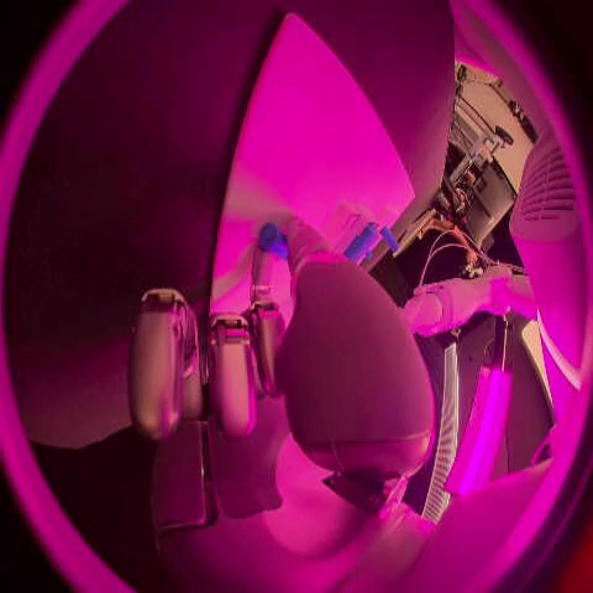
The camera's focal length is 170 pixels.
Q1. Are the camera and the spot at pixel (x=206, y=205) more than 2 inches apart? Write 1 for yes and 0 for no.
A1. 1

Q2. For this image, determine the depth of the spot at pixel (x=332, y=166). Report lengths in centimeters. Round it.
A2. 10 centimeters

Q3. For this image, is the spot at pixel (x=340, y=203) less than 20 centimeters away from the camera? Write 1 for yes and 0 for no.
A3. 1

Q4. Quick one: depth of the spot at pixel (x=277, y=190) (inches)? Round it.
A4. 4 inches

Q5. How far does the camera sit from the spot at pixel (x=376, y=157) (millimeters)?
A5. 117 millimeters

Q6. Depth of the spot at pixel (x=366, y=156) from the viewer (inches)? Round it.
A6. 4 inches

